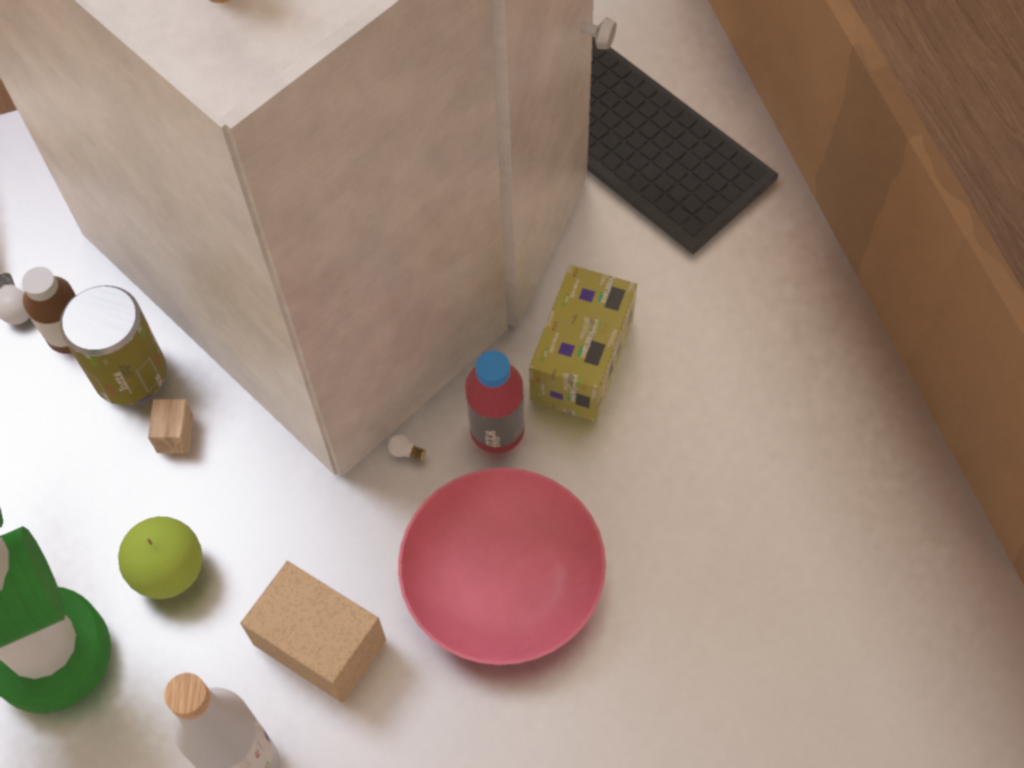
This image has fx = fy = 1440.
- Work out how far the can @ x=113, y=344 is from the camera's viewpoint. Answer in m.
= 1.31
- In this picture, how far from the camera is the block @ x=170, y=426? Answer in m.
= 1.35
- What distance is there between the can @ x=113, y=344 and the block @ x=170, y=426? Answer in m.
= 0.10
